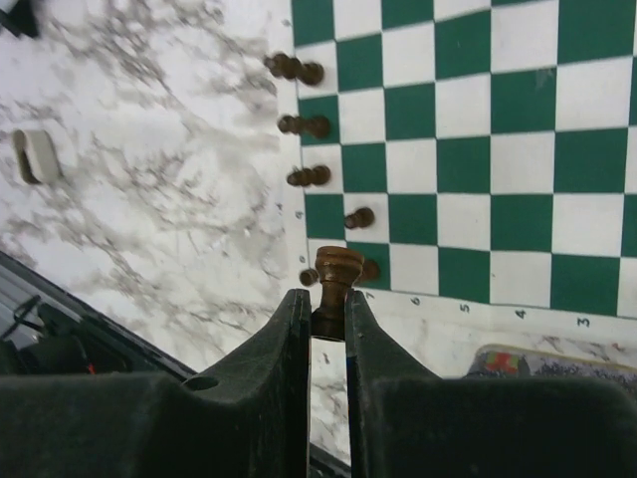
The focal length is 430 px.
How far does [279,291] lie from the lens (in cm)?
39.0

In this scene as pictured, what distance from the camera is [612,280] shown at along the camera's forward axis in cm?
24.4

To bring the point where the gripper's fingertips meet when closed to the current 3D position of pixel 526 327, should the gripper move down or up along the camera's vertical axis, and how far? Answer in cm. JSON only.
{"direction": "down", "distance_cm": 3.9}

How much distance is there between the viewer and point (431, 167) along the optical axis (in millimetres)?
292

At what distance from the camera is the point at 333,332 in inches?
5.40

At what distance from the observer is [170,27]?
1.324 feet

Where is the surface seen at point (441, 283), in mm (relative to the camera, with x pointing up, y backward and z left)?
(-32, -304, -88)

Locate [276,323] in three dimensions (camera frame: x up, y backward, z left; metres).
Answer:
(-0.020, -0.104, 0.010)

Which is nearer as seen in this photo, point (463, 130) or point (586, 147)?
point (586, 147)

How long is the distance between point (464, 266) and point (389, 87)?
0.135 m

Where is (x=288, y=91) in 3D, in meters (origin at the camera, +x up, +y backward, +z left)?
(0.117, -0.345, 0.024)

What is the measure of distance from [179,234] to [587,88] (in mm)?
373

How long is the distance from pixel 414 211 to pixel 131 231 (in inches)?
13.15

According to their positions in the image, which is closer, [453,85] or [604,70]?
[604,70]

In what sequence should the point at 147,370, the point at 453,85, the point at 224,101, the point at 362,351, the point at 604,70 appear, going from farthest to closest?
the point at 147,370, the point at 224,101, the point at 453,85, the point at 604,70, the point at 362,351

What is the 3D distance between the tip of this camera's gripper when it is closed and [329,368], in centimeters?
24.4

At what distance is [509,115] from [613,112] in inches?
2.20

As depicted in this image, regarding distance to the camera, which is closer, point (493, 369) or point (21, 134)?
point (493, 369)

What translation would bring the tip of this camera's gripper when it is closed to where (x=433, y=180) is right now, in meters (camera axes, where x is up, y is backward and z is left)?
(0.060, -0.144, -0.075)

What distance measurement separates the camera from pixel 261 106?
0.363m

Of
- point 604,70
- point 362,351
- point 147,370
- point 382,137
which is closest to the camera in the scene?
point 362,351

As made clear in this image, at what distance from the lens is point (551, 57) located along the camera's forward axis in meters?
0.241

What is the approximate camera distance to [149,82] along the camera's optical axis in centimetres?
43.2

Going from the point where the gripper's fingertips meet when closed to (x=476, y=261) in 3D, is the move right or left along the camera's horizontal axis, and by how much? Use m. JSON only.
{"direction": "right", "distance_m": 0.103}

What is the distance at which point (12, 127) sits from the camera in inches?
23.25

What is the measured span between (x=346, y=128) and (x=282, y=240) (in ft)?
0.370

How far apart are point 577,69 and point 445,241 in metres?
0.130
